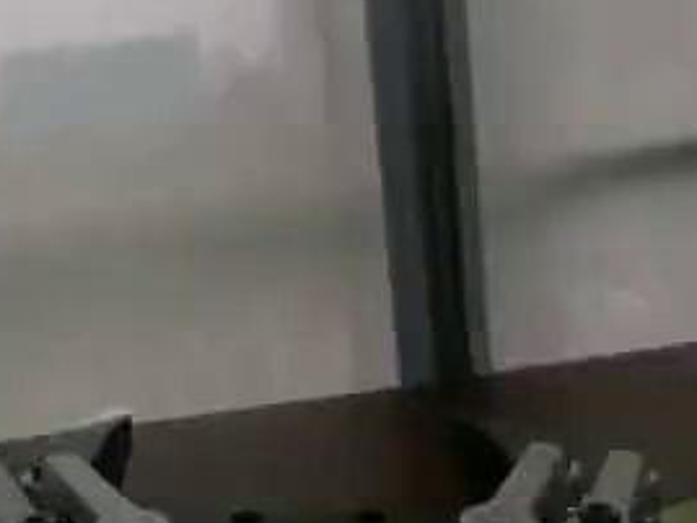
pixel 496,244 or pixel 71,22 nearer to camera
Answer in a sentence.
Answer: Of pixel 496,244 and pixel 71,22, the shallower in depth is pixel 71,22.
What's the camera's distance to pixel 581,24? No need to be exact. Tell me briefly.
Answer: In camera coordinates, pixel 581,24 has a depth of 35 in.
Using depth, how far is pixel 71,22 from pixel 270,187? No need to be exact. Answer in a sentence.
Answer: Pixel 270,187 lies at a distance from pixel 71,22 of about 10 in.
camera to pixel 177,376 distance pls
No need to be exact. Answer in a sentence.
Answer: The distance from the camera to pixel 177,376 comes out to 34 in.
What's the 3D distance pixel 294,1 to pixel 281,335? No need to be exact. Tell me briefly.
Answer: Going straight from pixel 294,1 to pixel 281,335 covers 13 in.
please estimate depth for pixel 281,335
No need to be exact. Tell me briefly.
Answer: The picture puts pixel 281,335 at a depth of 35 in.
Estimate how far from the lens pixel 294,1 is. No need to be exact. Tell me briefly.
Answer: Pixel 294,1 lies at roughly 33 in from the camera.
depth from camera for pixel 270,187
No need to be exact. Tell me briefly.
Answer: The z-distance from the camera to pixel 270,187 is 34 in.
